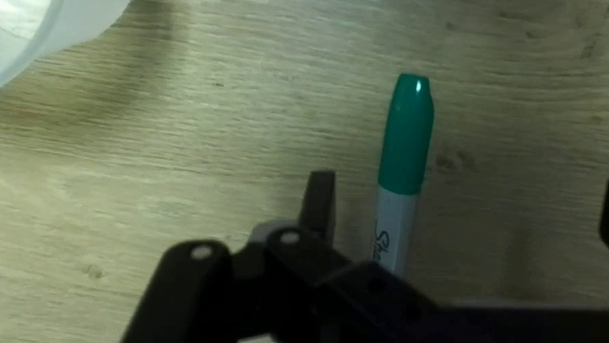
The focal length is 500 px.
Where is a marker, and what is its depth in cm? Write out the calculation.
Position in the image: (402, 161)
Endpoints: (379, 170), (423, 177)
Apparent span = √((423 - 379)² + (177 - 170)²) = 45 px
Actual span ≈ 2.0 cm
Depth = focal length · actual span / apparent span = 500 · 2.0 / 45 = 22.2 cm
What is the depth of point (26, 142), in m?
0.23
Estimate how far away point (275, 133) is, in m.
0.23
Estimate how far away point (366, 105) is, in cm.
22.8
